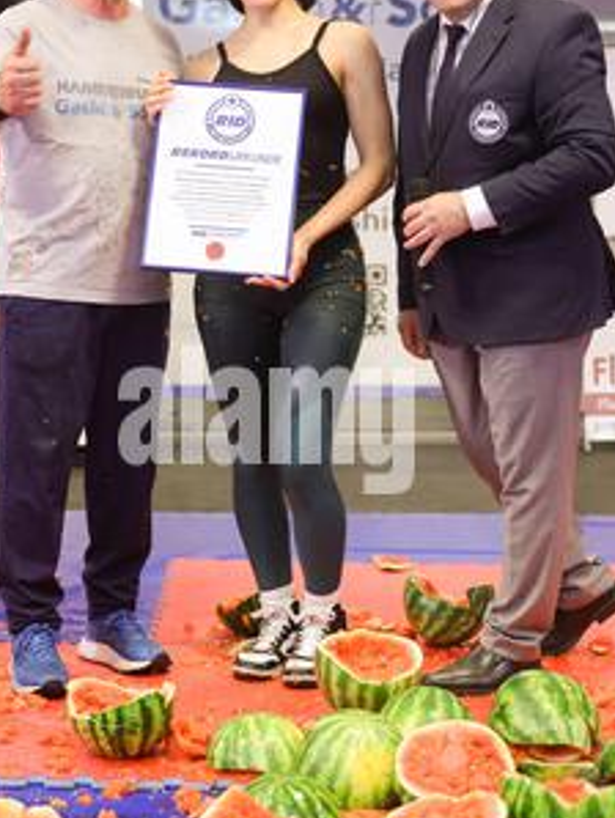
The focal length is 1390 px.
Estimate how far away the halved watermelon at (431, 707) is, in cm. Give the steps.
Edge pixels: (383, 720), (461, 699)
Actual span: about 15.2 cm
Apparent span = sqrt((461 - 383)^2 + (720 - 699)^2) = 81 px
Depth = focal length * actual span / apparent span = 1390 * 15.2 / 81 = 260.8 cm
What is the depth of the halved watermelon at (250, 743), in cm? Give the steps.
Edge pixels: (208, 744), (303, 744)
Actual span: about 17.7 cm
Apparent span = 303 - 208 = 95 px
Depth = focal length * actual span / apparent span = 1390 * 17.7 / 95 = 259.0 cm
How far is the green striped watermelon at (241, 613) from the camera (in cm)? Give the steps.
Edge pixels: (246, 596), (246, 639)
Actual span: about 11.0 cm
Apparent span = 639 - 596 = 43 px
Depth = focal length * actual span / apparent span = 1390 * 11.0 / 43 = 355.6 cm
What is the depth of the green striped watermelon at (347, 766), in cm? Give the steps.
Edge pixels: (297, 765), (395, 765)
Actual span: about 17.2 cm
Apparent span = 395 - 297 = 98 px
Depth = focal length * actual span / apparent span = 1390 * 17.2 / 98 = 244.0 cm
